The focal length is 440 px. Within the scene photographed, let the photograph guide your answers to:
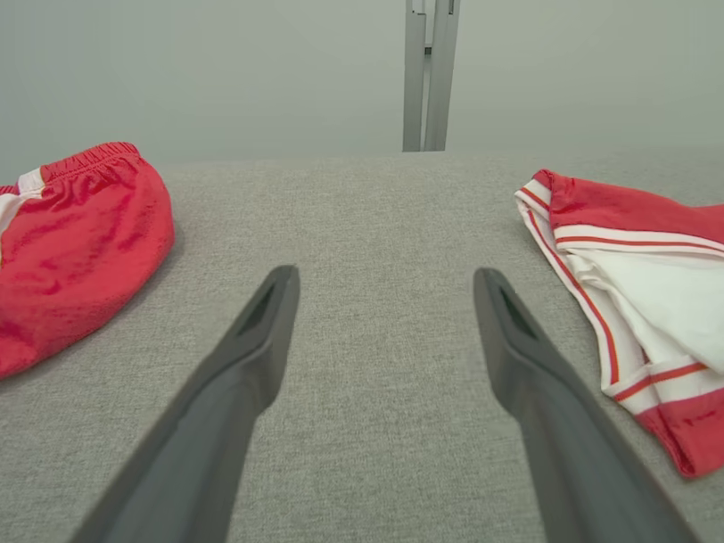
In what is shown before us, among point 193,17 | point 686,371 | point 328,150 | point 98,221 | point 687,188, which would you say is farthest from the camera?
point 328,150

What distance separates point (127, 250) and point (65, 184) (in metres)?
0.069

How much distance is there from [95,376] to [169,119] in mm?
611

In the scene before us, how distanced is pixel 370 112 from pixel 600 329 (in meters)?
0.606

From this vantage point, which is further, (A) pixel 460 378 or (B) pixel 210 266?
(B) pixel 210 266

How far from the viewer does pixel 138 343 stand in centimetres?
24.2

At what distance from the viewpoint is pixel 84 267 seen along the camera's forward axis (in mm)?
256

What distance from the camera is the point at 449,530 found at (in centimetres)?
17.1

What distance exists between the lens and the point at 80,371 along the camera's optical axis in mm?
229

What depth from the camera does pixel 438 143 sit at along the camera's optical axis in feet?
2.536

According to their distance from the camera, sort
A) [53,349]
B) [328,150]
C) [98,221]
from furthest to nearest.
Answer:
[328,150]
[98,221]
[53,349]

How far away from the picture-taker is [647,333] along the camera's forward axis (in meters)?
0.213

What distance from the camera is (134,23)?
632 millimetres

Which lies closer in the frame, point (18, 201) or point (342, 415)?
point (342, 415)

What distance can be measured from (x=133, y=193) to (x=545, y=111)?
703mm

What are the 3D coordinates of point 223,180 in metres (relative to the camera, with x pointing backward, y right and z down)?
(-0.408, -0.129, -0.086)

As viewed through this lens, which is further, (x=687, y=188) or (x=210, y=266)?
(x=687, y=188)

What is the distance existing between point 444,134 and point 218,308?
61.7cm

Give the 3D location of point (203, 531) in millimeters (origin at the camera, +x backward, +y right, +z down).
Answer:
(-62, -22, 36)

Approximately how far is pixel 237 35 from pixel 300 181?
15.67 inches

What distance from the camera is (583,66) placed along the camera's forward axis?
0.709 meters

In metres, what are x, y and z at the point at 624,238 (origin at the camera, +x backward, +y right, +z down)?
(-0.267, 0.165, -0.021)

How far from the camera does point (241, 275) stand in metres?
0.283
